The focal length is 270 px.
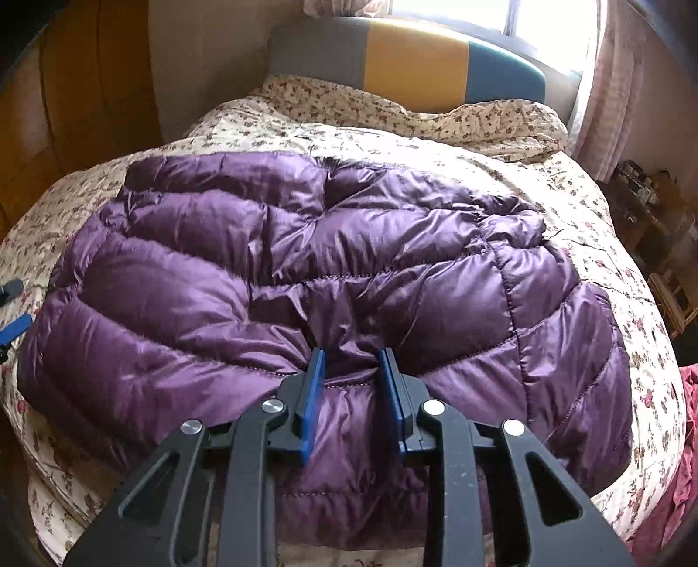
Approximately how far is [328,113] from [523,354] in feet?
3.193

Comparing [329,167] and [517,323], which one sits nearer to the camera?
[517,323]

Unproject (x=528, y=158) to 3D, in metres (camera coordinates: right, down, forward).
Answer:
(0.664, -0.492, 0.729)

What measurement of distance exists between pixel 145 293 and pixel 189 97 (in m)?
1.676

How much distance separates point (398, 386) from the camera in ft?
0.289

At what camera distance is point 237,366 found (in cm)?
11.7

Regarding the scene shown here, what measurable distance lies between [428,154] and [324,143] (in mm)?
169

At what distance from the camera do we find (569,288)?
0.146 metres

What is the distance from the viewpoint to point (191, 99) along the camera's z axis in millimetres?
1051

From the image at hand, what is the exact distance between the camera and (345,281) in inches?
5.63

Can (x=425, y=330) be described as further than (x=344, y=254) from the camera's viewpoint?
No

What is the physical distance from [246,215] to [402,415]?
0.143 meters

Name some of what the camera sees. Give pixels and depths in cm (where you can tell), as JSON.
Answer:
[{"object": "red cloth", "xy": [686, 476]}, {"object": "large purple quilted puffer jacket", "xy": [332, 271], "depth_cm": 14.6}, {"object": "cluttered shelf", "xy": [655, 205]}, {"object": "flowered bed cover", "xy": [580, 196]}]

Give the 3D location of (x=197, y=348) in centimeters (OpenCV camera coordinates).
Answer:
(-7.3, 2.7, 11.4)

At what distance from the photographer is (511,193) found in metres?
0.338

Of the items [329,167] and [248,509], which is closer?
[248,509]

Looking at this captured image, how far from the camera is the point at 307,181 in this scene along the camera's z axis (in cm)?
18.4

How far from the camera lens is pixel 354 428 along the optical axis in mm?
109
